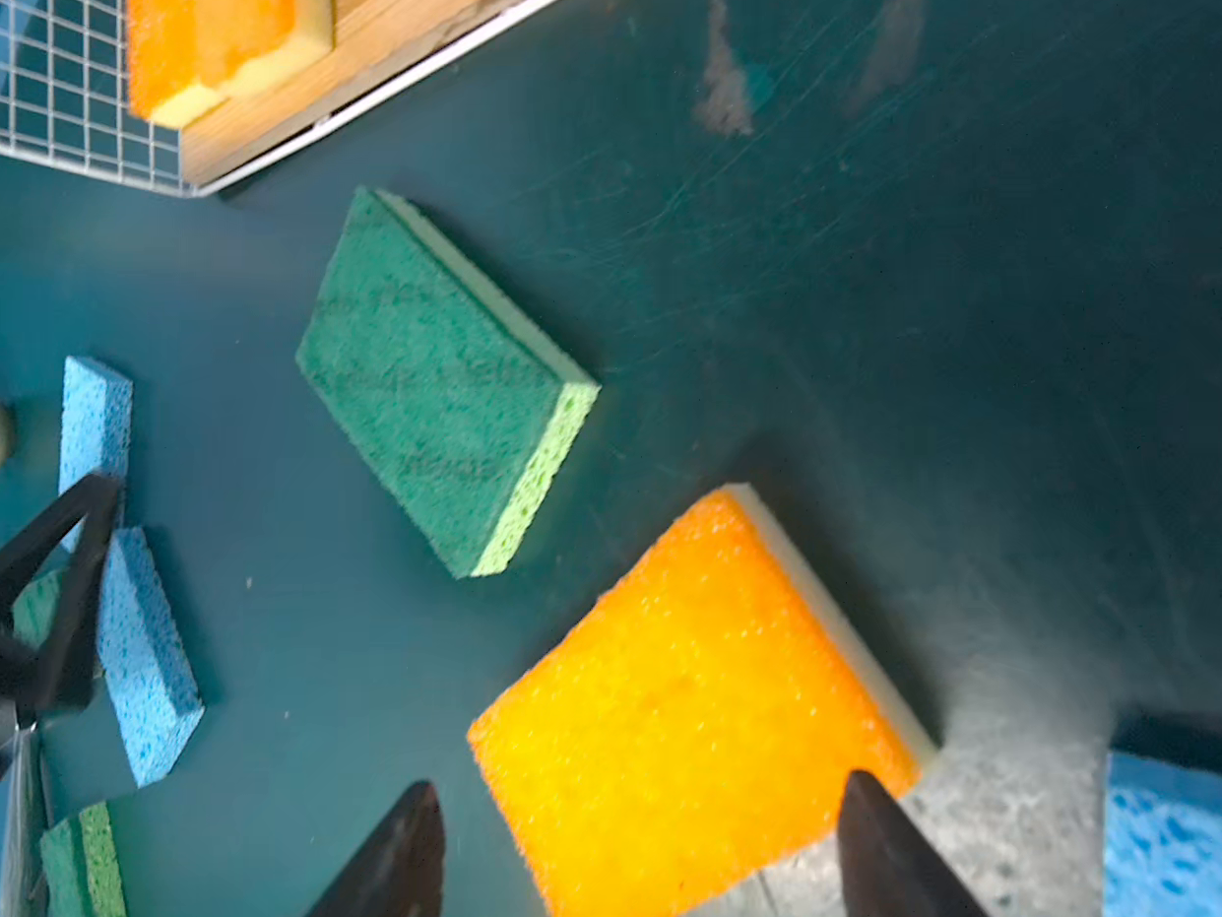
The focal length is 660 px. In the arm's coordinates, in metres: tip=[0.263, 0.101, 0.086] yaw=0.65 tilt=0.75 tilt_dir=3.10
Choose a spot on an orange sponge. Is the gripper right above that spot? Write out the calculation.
Orange sponge: pixel (687, 710)
Going straight down, the gripper lands at: (789, 695)
Offset right in the picture ≈ -0.025 m
Offset up in the picture ≈ -0.008 m
Picture right, in the arm's axes = (cos(yaw), sin(yaw)) = (cos(0.65), sin(0.65)) = (0.796, 0.605)
Picture up, in the arm's axes = (-sin(yaw), cos(yaw)) = (-0.605, 0.796)
Move = offset right × picture right + offset up × picture up = -0.025 × (0.796, 0.605) + (-0.008) × (-0.605, 0.796) = (-0.015, -0.021) m
New position = tip + move = (0.263, 0.101) + (-0.015, -0.021) = (0.248, 0.080) m
Distance to move = √((-0.015)² + (-0.021)²) = 0.026 m
Lined up (within 0.02 m)? 0.026 ≥ 0.02, so no
